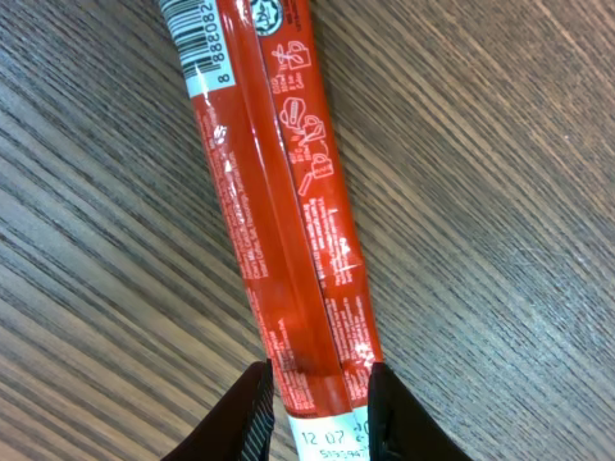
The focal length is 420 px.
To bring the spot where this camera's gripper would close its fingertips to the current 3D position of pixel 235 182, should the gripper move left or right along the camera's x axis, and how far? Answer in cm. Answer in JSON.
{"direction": "left", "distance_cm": 1.9}

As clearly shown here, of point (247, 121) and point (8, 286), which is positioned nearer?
point (247, 121)

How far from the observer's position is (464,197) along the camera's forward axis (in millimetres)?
102

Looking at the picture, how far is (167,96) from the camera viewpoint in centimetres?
9.8

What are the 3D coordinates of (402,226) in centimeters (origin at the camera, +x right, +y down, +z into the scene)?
(2.4, -0.1, 10.5)

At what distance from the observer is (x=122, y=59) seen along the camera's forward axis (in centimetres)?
9.6

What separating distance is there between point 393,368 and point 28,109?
115 millimetres

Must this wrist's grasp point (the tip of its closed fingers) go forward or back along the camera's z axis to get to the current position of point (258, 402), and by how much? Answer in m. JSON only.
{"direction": "back", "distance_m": 0.019}

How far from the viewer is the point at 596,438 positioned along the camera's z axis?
12.2 cm

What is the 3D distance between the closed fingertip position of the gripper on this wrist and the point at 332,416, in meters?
0.018

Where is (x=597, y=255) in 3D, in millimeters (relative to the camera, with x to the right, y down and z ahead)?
(75, 6, 105)

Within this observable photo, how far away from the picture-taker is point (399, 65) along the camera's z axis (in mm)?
94

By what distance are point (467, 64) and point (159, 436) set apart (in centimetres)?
13.5

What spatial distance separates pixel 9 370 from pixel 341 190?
11.1 cm

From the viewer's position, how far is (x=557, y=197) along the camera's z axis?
0.331 ft

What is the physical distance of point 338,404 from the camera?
10.6 cm

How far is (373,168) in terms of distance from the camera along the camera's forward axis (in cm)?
10.1

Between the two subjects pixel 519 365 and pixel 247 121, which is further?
pixel 519 365

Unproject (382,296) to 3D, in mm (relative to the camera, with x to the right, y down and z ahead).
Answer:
(20, 18, 111)

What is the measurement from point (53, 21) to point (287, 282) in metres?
0.080

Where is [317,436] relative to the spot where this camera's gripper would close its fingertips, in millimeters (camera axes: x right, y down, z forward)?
(0, 19, 13)

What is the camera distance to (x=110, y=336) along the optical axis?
11.9cm

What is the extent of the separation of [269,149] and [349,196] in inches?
0.92

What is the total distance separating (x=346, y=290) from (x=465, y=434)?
0.209ft
